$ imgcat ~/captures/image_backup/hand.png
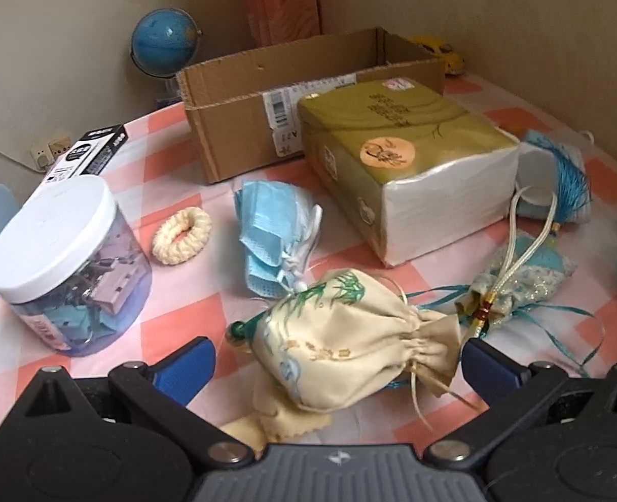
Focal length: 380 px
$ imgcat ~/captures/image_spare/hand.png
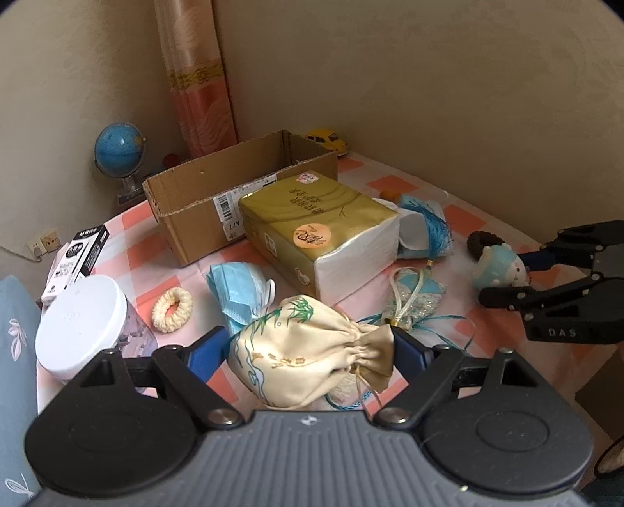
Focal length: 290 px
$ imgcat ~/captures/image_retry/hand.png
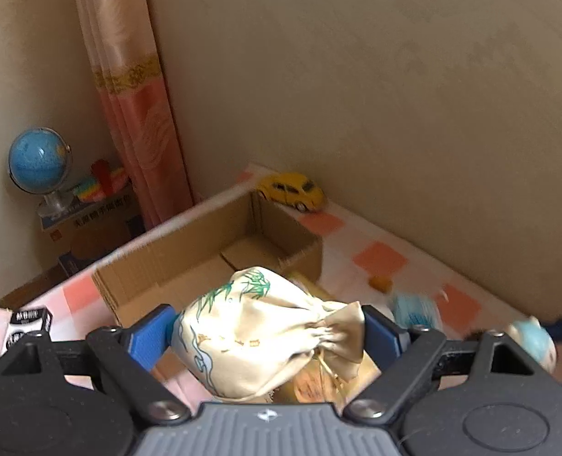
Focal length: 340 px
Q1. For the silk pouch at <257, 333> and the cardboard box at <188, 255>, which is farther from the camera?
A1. cardboard box

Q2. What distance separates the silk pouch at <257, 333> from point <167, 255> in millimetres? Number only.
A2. 305

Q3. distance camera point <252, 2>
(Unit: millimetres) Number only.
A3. 449

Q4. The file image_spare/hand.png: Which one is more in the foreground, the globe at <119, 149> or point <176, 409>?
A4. point <176, 409>

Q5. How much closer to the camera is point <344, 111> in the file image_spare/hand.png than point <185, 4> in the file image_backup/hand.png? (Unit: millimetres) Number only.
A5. 516

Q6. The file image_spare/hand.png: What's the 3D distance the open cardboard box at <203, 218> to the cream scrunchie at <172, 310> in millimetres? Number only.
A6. 99

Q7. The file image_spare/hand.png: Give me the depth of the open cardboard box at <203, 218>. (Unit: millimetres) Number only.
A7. 286

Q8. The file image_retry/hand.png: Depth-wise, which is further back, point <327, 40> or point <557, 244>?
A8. point <327, 40>

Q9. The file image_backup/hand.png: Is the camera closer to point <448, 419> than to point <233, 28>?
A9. Yep.

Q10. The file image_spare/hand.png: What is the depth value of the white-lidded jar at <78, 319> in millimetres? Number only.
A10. 170

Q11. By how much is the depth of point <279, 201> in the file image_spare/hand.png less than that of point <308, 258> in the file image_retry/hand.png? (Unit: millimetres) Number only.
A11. 90

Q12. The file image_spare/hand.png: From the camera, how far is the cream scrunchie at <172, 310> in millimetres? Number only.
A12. 261

